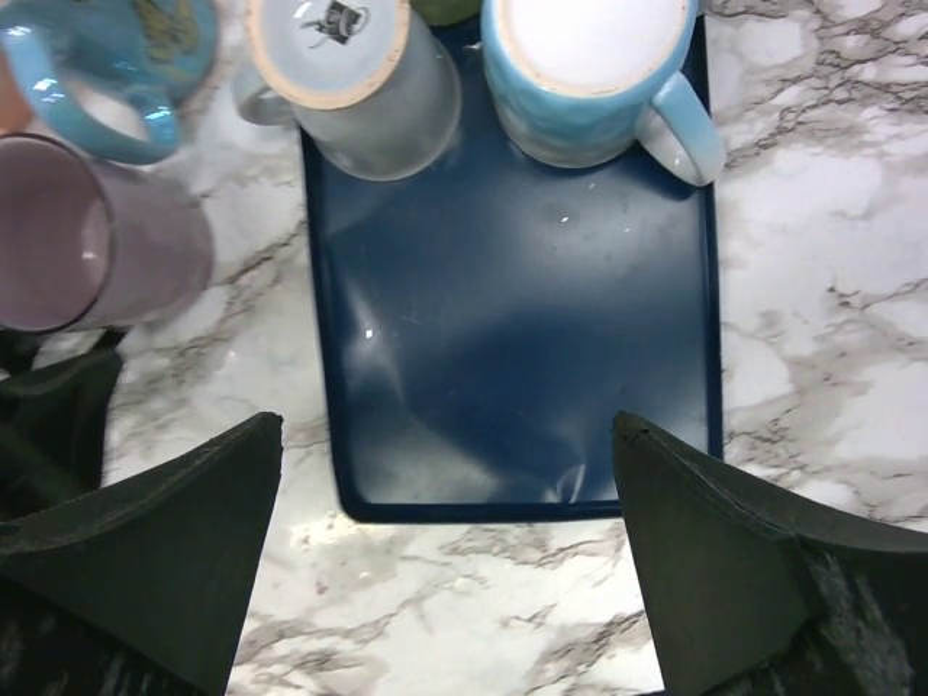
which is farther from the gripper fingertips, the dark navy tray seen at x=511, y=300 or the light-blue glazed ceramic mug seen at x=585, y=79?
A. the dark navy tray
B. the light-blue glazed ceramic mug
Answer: A. the dark navy tray
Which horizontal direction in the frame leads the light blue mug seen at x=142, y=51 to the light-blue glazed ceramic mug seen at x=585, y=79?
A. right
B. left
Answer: A. right
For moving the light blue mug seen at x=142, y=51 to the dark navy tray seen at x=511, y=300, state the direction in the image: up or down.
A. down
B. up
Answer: A. down
